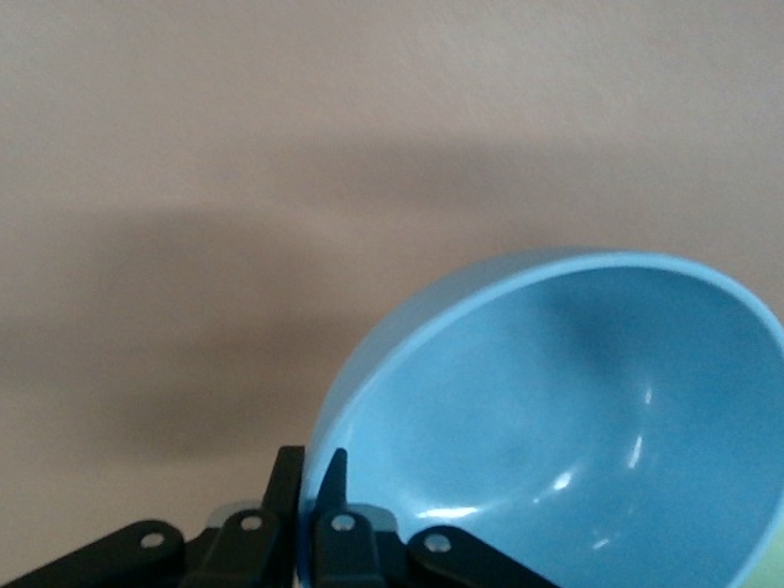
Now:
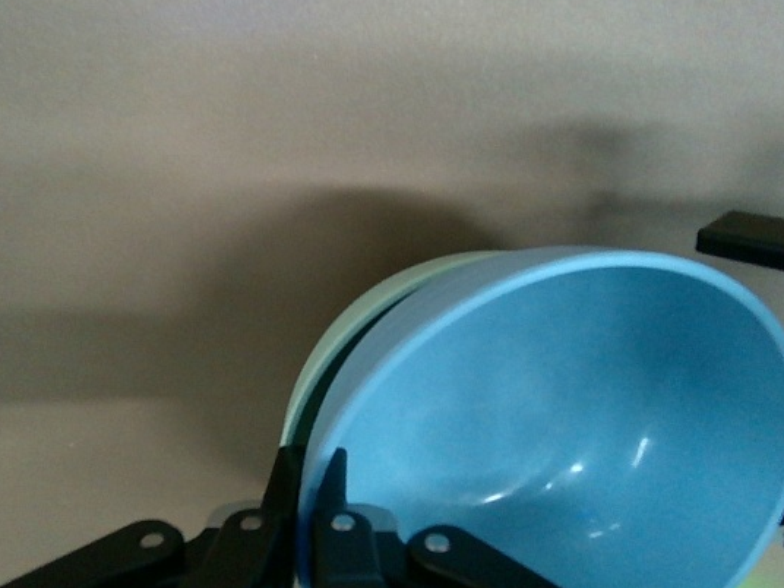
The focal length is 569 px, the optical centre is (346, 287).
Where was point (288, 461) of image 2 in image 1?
on the gripper
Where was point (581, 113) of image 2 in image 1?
hidden
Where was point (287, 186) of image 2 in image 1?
hidden
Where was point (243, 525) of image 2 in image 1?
on the gripper
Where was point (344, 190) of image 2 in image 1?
hidden
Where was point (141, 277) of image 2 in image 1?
hidden
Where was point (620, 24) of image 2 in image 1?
hidden
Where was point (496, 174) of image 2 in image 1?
hidden
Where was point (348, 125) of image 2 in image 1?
hidden
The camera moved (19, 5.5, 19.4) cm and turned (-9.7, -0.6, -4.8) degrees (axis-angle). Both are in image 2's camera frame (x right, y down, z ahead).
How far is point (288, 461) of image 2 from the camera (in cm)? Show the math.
Match in image 1: it moves with the camera, so can't triangulate
Estimated depth ≈ 15.0 cm
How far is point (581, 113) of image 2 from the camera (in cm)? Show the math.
Match in image 1: hidden, so can't triangulate
Estimated depth ≈ 18.7 cm
